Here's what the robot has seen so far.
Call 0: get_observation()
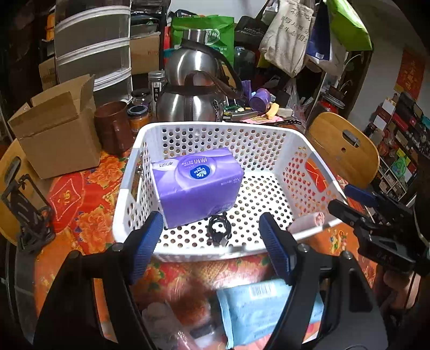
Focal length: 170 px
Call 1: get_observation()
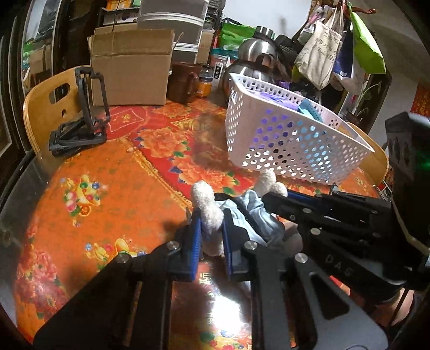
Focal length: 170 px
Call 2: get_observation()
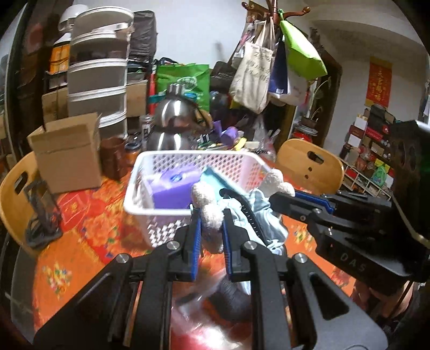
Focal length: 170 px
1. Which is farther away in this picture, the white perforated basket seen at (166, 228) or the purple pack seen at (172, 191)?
The purple pack.
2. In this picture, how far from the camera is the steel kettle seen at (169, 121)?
About 43.1 cm.
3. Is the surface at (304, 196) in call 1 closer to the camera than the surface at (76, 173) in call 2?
Yes.
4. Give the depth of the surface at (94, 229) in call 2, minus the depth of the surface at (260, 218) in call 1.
15.8 cm.
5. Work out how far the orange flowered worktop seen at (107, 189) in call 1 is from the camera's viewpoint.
About 18.1 cm.
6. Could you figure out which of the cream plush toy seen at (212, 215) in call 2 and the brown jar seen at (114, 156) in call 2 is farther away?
The brown jar.
